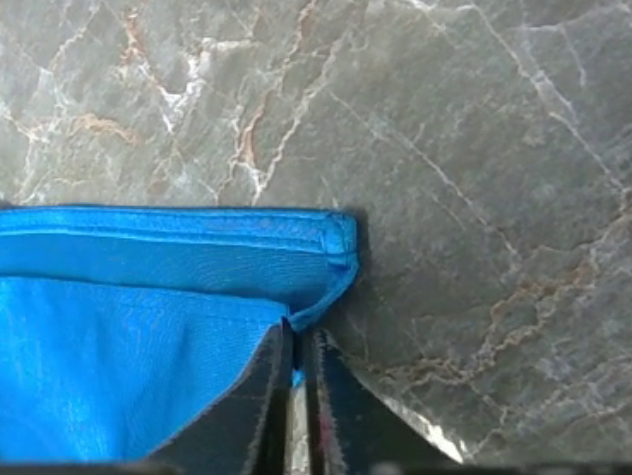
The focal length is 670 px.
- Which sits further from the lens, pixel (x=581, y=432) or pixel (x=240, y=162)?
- Pixel (x=240, y=162)
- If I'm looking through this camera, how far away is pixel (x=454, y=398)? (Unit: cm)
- 13.3 cm
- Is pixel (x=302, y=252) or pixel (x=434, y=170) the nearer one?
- Pixel (x=434, y=170)
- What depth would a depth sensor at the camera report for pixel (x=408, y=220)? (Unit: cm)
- 13.1 cm
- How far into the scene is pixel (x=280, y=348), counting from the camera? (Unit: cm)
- 12.6 cm
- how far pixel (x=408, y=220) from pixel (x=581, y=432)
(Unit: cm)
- 5.0 cm
